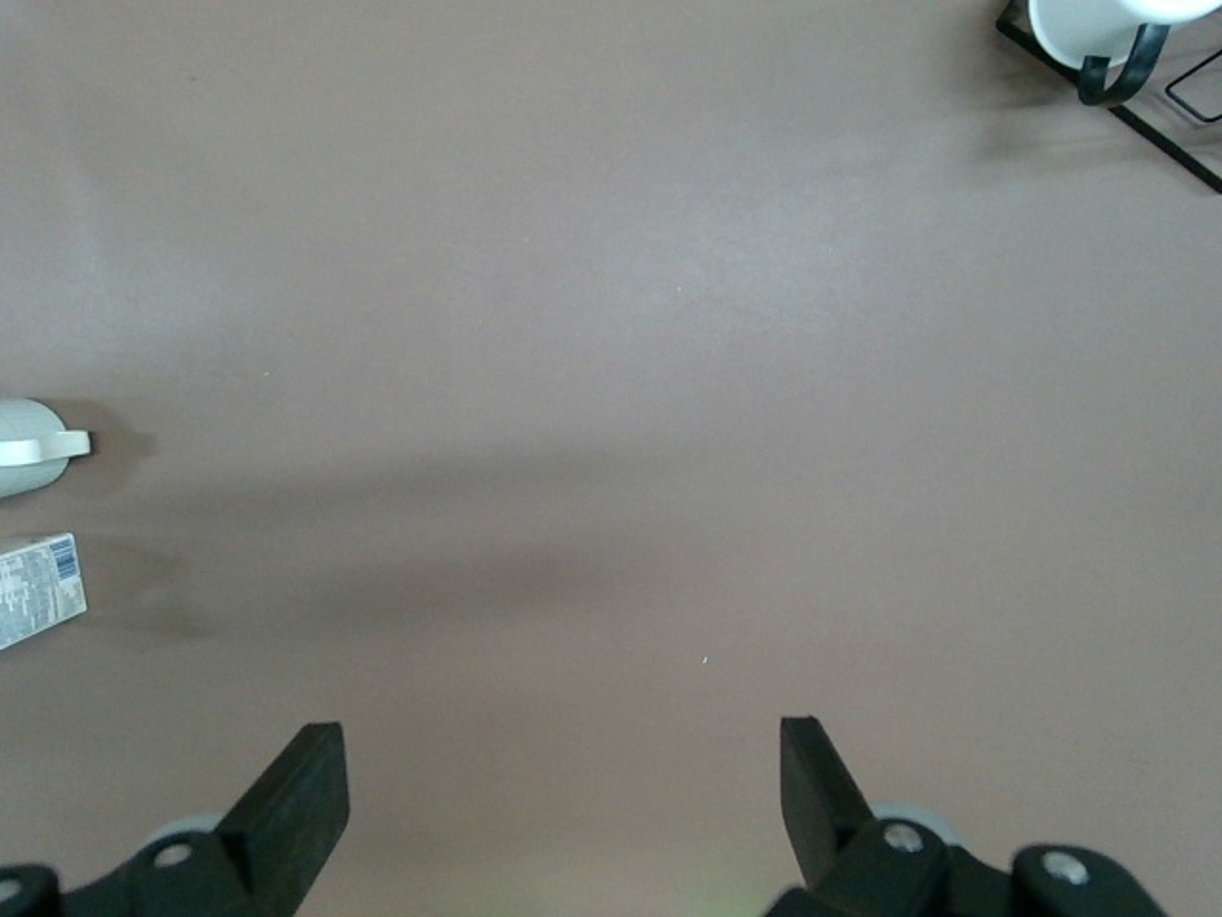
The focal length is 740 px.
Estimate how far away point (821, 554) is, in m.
0.617
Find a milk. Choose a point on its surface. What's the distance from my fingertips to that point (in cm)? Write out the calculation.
Where the fingertips would meet: pixel (567, 730), depth ≈ 16.4 cm
Milk: pixel (39, 591), depth ≈ 58.8 cm
Ahead = object depth − fingertip depth = 58.8 − 16.4 = 42.4 cm
Right of the fingertips ≈ -45.3 cm
Down from the fingertips ≈ 4.5 cm
Straight-line distance = √(ahead² + right² + down²) = √(42.4² + (-45.3)² + 4.5²) = 62.2 cm
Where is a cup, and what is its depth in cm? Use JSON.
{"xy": [29, 446], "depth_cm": 54.2}
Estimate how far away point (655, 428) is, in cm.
60.5
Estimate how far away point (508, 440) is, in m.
0.610
